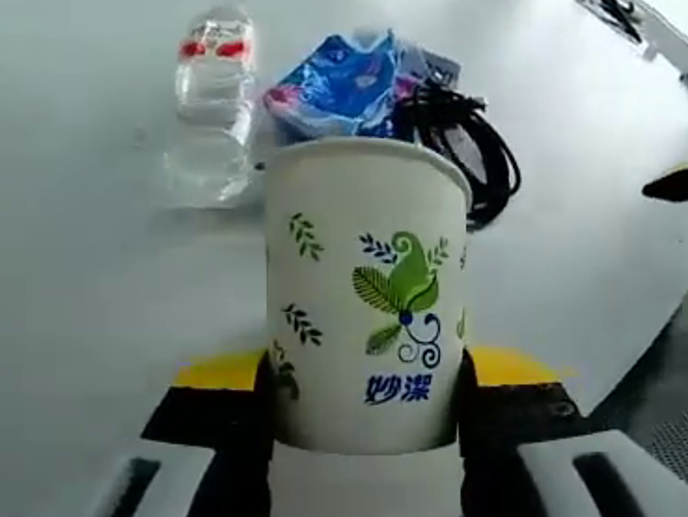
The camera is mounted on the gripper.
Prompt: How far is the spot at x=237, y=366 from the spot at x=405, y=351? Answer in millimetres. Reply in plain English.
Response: The distance from the spot at x=237, y=366 to the spot at x=405, y=351 is 45 mm.

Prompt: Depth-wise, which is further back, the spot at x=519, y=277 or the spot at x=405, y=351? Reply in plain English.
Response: Seen from the camera, of the spot at x=519, y=277 and the spot at x=405, y=351 the further one is the spot at x=519, y=277.

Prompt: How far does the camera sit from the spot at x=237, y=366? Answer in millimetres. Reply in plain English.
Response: The depth of the spot at x=237, y=366 is 102 mm.

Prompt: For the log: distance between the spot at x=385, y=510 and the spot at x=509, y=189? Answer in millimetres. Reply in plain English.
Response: The Euclidean distance from the spot at x=385, y=510 to the spot at x=509, y=189 measures 222 mm.

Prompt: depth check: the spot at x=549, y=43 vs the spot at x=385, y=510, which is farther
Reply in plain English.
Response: Of the spot at x=549, y=43 and the spot at x=385, y=510, the one farther from the camera is the spot at x=549, y=43.

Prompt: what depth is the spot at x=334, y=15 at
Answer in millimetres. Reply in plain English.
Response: The camera depth at the spot at x=334, y=15 is 365 mm.

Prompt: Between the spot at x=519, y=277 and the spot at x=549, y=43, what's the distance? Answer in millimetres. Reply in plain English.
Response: A string stretched from the spot at x=519, y=277 to the spot at x=549, y=43 would measure 540 mm.

